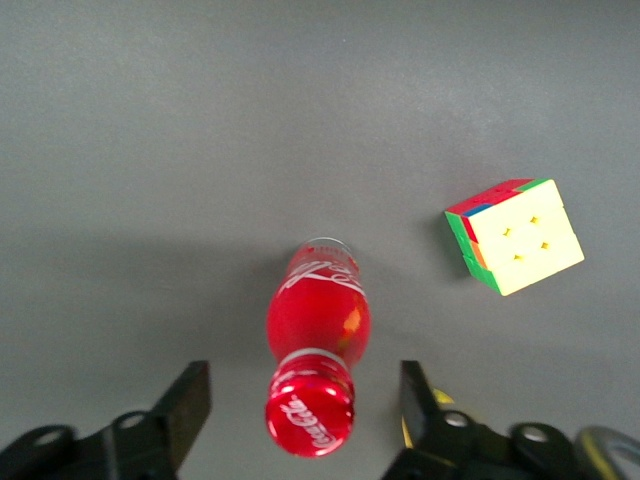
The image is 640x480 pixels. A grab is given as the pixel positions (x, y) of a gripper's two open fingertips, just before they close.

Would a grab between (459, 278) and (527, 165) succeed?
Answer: Yes

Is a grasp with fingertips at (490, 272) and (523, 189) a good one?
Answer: No

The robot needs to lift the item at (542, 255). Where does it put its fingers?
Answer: [[487, 292], [526, 167]]

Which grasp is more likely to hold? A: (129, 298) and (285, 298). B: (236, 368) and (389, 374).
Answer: B

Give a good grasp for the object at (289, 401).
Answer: [[246, 365], [379, 375]]

